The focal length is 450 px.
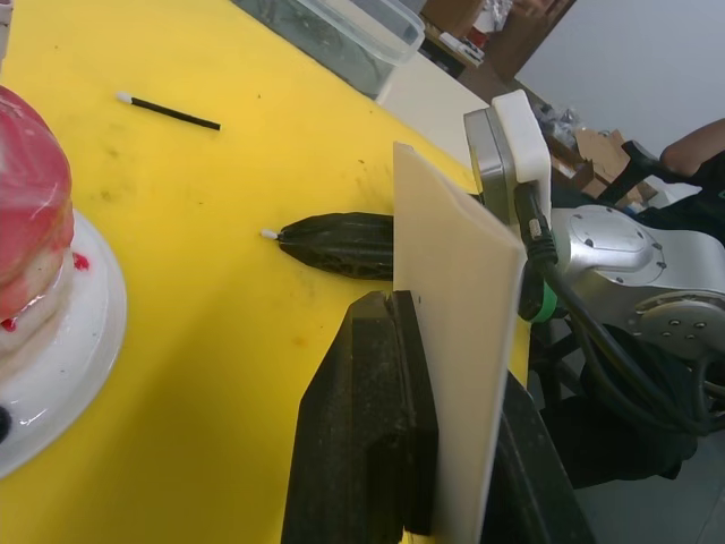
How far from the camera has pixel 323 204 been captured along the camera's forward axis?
253mm

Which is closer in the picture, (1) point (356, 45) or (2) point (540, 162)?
(2) point (540, 162)

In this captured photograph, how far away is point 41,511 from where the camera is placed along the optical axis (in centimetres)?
11.8

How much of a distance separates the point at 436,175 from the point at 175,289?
138 mm

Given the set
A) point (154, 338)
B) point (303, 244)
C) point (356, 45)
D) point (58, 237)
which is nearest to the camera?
point (58, 237)

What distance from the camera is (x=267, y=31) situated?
35.1 centimetres

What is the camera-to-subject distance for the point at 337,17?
36.5 centimetres

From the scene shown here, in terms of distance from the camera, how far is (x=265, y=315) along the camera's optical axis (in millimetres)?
191

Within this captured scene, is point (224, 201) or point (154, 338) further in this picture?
point (224, 201)

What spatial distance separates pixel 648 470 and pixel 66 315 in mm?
963

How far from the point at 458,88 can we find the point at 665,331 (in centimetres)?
43.1

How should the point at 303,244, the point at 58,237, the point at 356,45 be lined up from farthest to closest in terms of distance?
the point at 356,45, the point at 303,244, the point at 58,237

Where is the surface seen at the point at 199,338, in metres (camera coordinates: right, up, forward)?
(-0.062, -0.025, 0.169)

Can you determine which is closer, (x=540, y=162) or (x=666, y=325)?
(x=540, y=162)

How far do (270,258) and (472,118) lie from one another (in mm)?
113

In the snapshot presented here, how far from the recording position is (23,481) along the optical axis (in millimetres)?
120

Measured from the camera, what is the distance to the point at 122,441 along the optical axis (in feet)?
0.449

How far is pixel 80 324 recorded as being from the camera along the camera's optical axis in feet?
0.459

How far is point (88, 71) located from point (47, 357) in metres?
0.165

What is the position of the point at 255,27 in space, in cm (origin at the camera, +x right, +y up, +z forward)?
(-8.2, 19.0, 34.1)

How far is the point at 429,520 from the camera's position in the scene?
0.063 meters

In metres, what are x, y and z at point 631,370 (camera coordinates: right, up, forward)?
(0.120, -0.043, 0.196)

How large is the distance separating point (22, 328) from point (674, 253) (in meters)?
0.298
